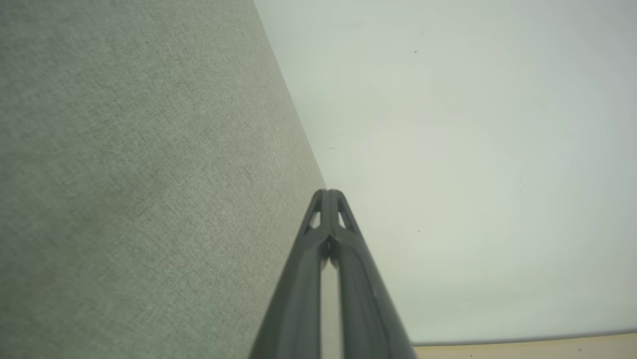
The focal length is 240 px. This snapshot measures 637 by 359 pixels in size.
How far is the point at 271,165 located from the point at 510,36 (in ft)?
1.588

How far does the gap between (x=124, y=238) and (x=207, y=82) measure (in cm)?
15.1

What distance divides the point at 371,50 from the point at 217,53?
1.137ft

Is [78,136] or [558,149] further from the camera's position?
[558,149]

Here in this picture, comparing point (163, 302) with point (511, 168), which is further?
point (511, 168)

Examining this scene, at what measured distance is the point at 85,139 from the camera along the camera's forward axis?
0.393 ft

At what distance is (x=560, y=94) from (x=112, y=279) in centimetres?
69.3

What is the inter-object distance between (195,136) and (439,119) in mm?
476

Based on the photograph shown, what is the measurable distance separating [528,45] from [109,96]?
0.609 meters

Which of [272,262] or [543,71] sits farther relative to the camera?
[543,71]

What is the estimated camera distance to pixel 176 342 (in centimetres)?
15.1

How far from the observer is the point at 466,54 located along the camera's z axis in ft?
1.460

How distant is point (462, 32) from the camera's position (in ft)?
1.419

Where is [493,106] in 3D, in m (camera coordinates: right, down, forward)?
(0.350, -0.168, 0.474)

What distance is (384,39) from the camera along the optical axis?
1.542ft

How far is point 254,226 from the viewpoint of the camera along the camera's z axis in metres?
0.244

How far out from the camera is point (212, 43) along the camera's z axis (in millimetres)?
235

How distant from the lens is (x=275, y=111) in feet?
1.198

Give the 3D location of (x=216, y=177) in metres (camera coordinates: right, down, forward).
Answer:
(-0.087, -0.011, 0.205)

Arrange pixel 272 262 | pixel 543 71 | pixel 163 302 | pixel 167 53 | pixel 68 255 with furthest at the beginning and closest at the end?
pixel 543 71, pixel 272 262, pixel 167 53, pixel 163 302, pixel 68 255

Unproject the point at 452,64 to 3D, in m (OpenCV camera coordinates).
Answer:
(0.256, -0.243, 0.456)

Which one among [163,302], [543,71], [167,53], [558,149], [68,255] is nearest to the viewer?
[68,255]

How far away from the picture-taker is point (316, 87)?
51.4 cm
